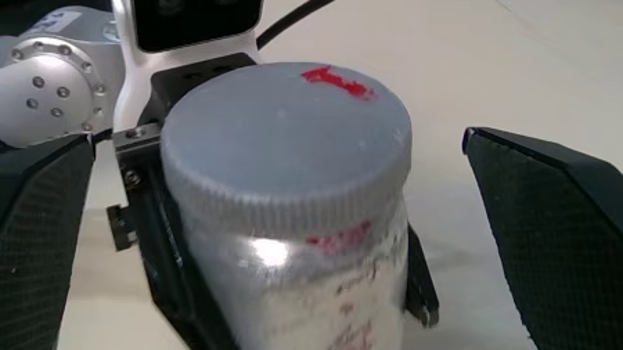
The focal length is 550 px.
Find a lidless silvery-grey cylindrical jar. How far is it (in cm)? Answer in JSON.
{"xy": [285, 157], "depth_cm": 9.8}
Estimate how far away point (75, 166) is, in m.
0.09
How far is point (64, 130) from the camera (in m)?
0.26
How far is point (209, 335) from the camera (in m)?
0.12
